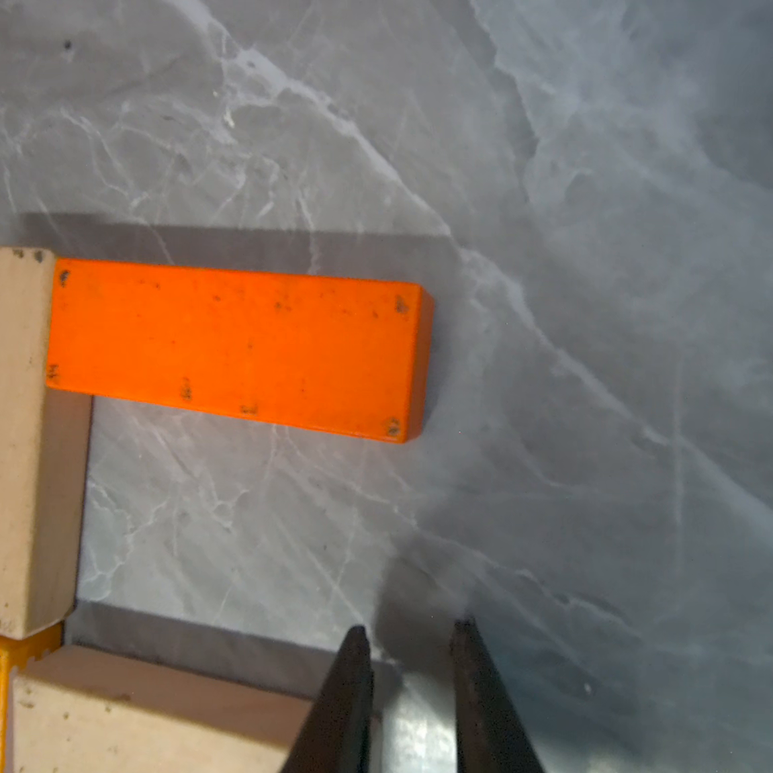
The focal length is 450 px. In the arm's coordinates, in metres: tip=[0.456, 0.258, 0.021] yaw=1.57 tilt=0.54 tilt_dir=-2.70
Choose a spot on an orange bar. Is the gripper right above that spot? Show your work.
Orange bar: at (234, 348)
Going straight down, the gripper lands at: (421, 639)
Error right in the picture ≈ -0.037 m
Error up in the picture ≈ 0.059 m
Picture right, in the arm's axes = (cos(yaw), sin(yaw)) = (cos(1.57), sin(1.57)) = (0.001, 1.000)
Picture up, in the arm's axes = (-sin(yaw), cos(yaw)) = (-1.000, 0.001)
Move = error right × picture right + error up × picture up = -0.037 × (0.001, 1.000) + 0.059 × (-1.000, 0.001) = (-0.059, -0.037) m
Goal = tip + move = (0.456, 0.258) + (-0.059, -0.037) = (0.397, 0.221) m
Distance to move = √((-0.059)² + (-0.037)²) = 0.070 m
Lined up (within 0.02 m)? 0.070 ≥ 0.02, so no
